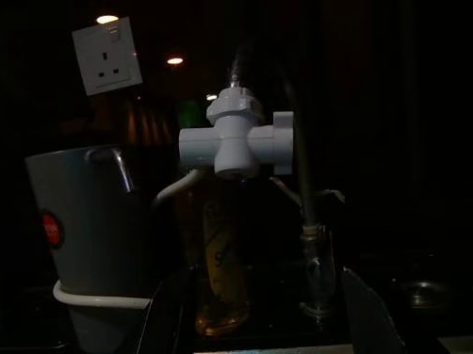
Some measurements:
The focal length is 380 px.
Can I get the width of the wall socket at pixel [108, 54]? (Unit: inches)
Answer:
3.2in
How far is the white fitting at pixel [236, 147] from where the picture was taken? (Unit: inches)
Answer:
10.4in
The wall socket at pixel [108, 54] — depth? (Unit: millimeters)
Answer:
500mm
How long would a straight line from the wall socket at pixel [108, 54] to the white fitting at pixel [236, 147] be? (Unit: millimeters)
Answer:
333mm
